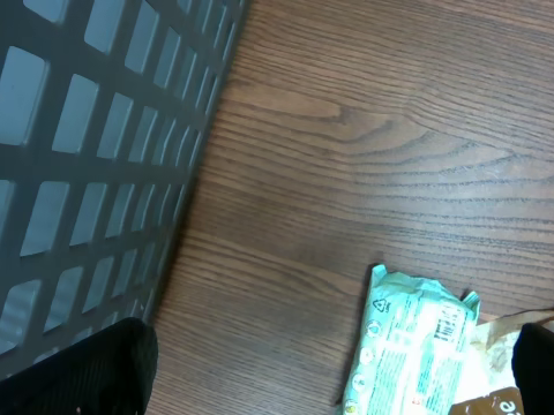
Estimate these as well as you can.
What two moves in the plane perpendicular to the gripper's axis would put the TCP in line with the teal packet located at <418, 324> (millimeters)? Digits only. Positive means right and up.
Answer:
(+62, -113)
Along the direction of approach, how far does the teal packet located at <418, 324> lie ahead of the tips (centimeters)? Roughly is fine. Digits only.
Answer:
13
